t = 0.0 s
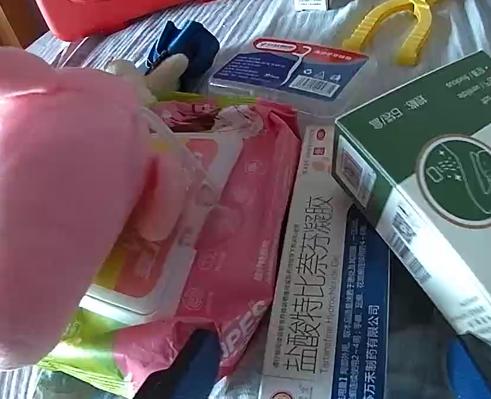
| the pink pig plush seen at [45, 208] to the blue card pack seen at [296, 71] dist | 14 centimeters |
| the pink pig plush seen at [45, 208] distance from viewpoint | 9 centimeters |
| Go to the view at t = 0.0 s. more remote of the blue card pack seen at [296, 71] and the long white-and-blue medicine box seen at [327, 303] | the blue card pack |
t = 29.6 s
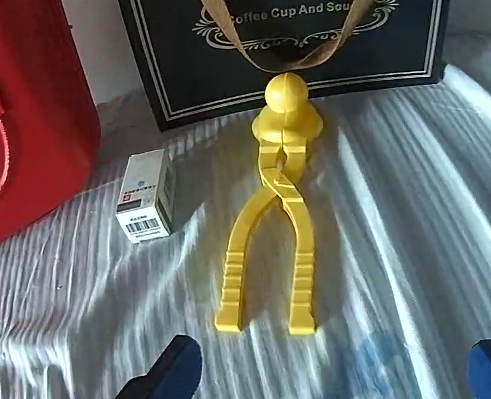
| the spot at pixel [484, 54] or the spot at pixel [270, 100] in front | the spot at pixel [270, 100] |
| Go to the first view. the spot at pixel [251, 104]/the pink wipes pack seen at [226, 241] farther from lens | the spot at pixel [251, 104] |
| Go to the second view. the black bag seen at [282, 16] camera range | 27 centimeters |
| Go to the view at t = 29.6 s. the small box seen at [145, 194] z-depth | 24 centimeters |
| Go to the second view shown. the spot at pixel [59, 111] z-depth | 24 centimeters |
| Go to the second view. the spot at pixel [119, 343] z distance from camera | 20 centimeters |
